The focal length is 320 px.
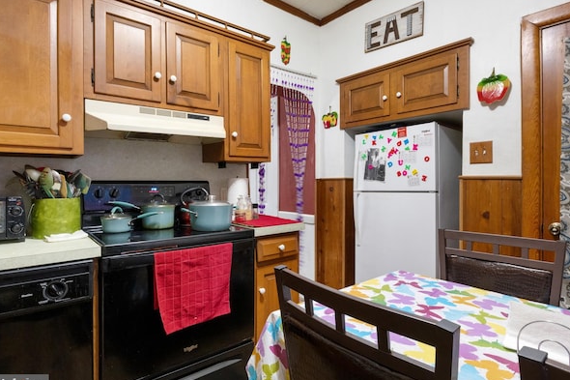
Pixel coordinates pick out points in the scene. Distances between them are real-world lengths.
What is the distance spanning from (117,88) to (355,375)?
176cm

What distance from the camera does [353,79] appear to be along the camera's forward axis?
289 cm

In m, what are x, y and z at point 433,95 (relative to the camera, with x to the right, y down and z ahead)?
(1.09, -0.69, 2.33)

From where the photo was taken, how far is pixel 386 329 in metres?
0.52

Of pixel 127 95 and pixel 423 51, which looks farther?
pixel 423 51

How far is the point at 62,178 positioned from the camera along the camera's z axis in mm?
1599

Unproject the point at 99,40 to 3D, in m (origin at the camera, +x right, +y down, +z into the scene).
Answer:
(-0.95, -0.77, 1.67)

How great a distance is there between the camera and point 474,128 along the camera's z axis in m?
2.15

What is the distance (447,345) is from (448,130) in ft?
7.38

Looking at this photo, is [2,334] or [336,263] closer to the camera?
[2,334]

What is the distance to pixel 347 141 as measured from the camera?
3.02 metres

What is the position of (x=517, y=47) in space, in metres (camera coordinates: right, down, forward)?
(1.44, -0.88, 1.96)

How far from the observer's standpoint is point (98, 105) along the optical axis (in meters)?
1.67

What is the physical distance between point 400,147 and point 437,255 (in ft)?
2.73

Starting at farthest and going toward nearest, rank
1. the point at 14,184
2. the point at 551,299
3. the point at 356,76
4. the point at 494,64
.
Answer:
the point at 356,76 → the point at 494,64 → the point at 14,184 → the point at 551,299

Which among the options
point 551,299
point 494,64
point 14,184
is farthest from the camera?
point 494,64

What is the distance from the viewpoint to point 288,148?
353cm

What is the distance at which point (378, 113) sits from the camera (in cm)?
268

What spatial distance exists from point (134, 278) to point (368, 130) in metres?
2.35

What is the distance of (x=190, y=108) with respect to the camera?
1.98 metres

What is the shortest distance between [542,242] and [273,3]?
8.68 feet

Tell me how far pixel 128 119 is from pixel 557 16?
2456 millimetres

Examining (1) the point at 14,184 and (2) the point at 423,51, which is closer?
(1) the point at 14,184
